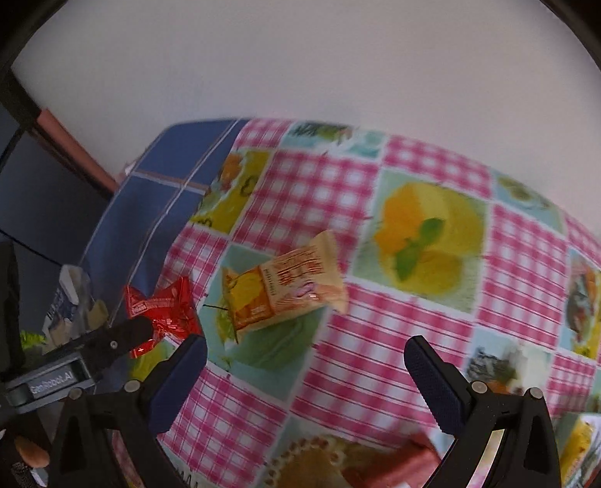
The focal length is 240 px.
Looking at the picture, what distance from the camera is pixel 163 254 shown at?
0.26 metres

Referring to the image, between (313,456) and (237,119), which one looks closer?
(313,456)

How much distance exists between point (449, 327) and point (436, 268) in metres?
0.05

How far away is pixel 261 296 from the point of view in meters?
0.17

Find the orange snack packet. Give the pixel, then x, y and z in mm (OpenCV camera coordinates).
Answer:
(288, 284), at (-9, 29, 170)

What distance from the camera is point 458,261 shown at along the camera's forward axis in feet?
0.58

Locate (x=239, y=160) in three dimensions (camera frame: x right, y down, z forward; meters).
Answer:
(-0.079, -0.110, 0.290)

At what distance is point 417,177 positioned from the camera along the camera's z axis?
8.41 inches

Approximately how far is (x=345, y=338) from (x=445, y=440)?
0.14 m

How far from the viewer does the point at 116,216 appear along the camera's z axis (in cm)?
32.6

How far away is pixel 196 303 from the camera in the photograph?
22.0 cm

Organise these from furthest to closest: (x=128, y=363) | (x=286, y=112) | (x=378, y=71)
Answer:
1. (x=286, y=112)
2. (x=128, y=363)
3. (x=378, y=71)

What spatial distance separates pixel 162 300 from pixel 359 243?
185 mm

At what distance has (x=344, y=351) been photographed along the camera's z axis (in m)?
0.17

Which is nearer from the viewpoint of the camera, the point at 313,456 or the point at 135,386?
the point at 135,386

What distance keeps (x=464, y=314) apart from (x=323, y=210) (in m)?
0.16

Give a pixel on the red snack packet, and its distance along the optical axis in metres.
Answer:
[160,307], 0.177 metres

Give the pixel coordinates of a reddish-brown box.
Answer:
(396,469)

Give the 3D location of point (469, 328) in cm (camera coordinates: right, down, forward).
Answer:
(14.4, 6.8, 15.5)

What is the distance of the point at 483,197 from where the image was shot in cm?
18.7
